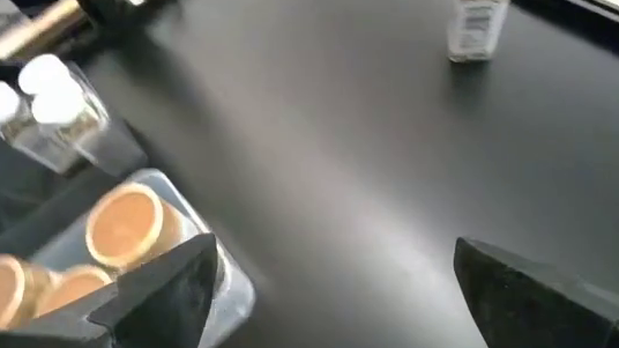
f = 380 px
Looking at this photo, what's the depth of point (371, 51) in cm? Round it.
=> 44cm
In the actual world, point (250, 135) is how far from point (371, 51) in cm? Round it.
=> 17cm
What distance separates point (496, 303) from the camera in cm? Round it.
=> 9cm
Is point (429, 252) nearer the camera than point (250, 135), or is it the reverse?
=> Point (429, 252)
